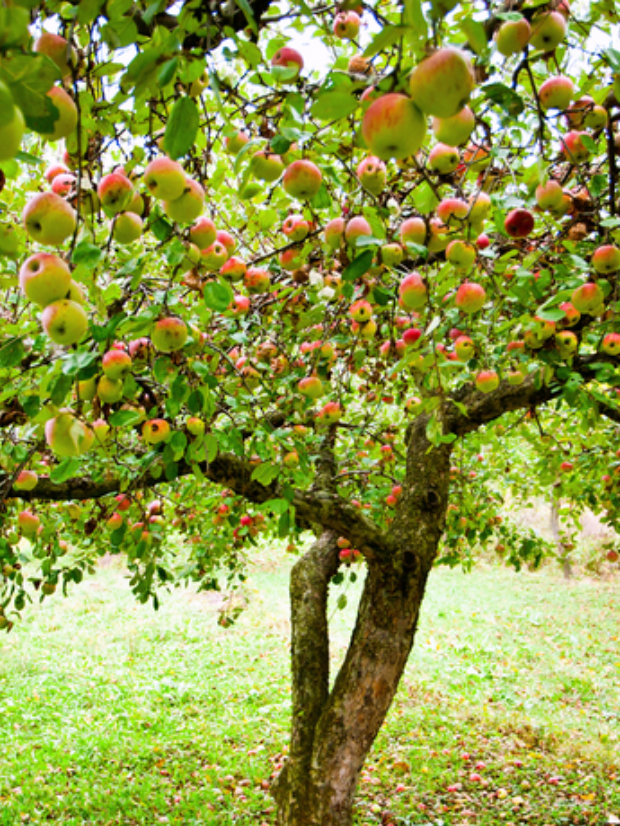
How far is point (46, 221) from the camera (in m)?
1.019
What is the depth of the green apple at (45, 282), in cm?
99.6
